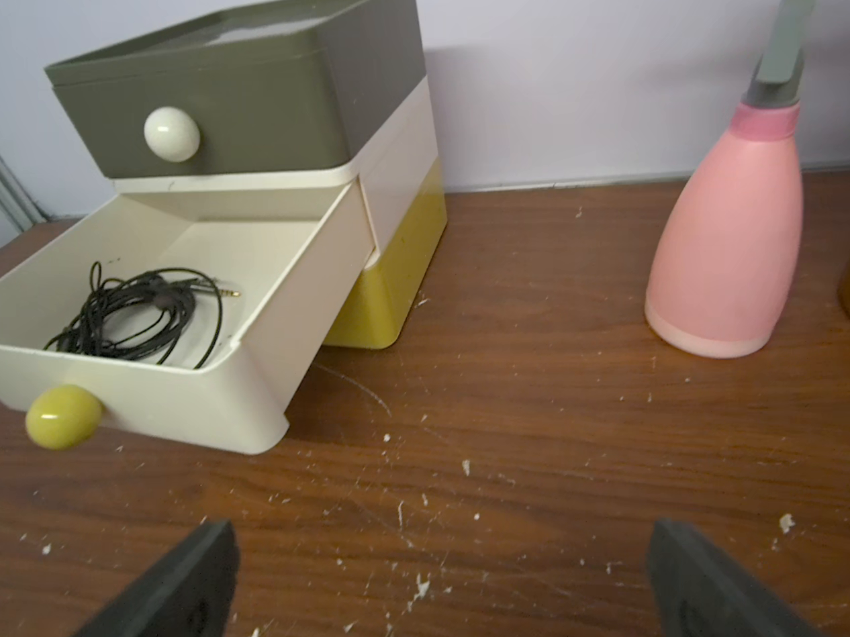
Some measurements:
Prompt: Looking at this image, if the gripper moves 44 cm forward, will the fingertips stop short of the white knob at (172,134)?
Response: No

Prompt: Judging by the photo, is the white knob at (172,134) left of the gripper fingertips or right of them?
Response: Left

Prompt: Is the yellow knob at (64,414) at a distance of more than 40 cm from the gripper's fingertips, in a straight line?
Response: No

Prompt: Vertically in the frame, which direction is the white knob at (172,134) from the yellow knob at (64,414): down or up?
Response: Up

